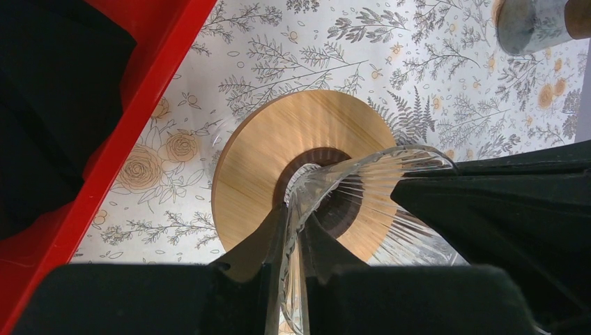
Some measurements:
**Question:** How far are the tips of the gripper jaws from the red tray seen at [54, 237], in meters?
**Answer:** My estimate: 0.147 m.

